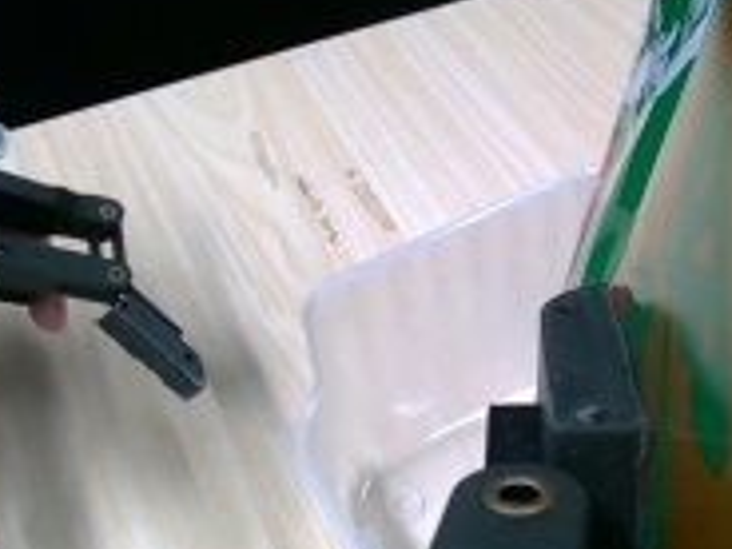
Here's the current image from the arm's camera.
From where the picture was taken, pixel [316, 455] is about 11 inches away.
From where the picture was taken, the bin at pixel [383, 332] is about 11 inches away.
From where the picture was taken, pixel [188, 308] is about 15 inches away.
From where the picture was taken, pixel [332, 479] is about 12 inches away.
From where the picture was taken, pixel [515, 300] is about 12 inches away.
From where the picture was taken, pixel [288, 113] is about 19 inches away.
